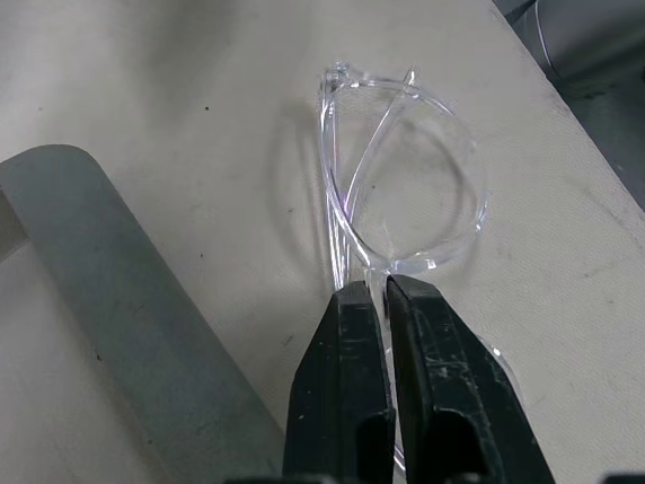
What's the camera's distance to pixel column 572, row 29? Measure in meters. 0.335 m
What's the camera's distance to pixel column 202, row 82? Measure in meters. 0.142 m
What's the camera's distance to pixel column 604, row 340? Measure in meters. 0.119 m
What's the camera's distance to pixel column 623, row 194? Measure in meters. 0.127 m
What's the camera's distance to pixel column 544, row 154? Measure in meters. 0.135 m
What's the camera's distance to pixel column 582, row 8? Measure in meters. 0.323 m
